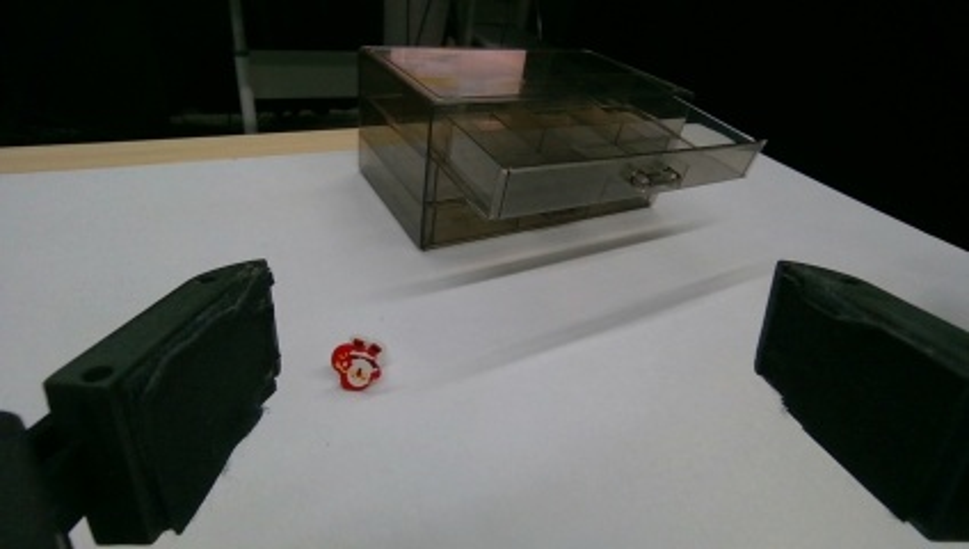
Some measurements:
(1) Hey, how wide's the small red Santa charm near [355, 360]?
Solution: 2.3 cm.
